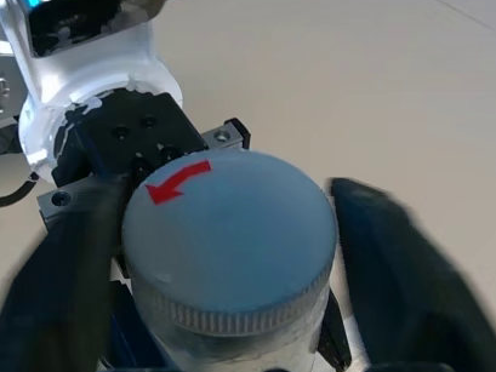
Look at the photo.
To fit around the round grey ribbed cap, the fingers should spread 50 millimetres.
